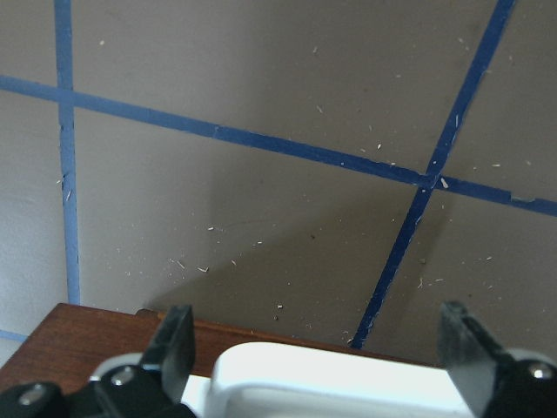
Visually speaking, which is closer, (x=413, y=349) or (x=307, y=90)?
(x=307, y=90)

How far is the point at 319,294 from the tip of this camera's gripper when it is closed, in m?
0.159

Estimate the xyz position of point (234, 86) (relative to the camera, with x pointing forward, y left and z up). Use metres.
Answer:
(0.246, 0.031, 0.073)

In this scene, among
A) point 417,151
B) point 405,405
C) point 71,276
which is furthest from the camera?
point 71,276

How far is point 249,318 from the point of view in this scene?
0.332 meters

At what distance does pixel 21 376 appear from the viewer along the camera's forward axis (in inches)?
9.71

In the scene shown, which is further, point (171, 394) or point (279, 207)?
point (279, 207)

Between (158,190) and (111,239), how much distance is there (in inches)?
2.39

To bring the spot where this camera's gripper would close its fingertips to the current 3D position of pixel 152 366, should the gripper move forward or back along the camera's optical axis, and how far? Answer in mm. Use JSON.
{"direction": "back", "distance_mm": 53}

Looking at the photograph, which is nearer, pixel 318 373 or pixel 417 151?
pixel 318 373

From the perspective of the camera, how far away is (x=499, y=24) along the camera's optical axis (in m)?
0.218

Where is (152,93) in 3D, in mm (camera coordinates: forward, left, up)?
(253, 83, 71)

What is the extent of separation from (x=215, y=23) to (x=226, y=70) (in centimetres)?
2.7

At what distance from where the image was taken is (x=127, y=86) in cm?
25.2

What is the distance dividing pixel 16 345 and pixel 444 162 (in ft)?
1.309

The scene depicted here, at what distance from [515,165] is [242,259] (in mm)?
195

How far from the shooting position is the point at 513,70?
228mm

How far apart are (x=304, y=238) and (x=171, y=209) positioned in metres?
0.097

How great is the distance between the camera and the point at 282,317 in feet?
1.079

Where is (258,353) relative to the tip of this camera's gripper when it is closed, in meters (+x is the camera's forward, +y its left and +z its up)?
(0.012, 0.023, -0.023)

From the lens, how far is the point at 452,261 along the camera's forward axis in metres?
0.290

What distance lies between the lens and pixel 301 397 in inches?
6.48

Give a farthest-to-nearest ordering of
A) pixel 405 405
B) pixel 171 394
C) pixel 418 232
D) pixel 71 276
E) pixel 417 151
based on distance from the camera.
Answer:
pixel 71 276 > pixel 418 232 > pixel 417 151 > pixel 405 405 > pixel 171 394

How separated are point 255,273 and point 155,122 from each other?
5.13 inches

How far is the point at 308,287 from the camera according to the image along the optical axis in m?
0.312

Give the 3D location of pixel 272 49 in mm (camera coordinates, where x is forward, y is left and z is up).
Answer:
(234, 7, 91)

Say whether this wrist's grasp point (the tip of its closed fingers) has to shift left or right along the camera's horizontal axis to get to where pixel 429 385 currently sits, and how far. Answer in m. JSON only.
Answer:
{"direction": "right", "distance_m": 0.048}
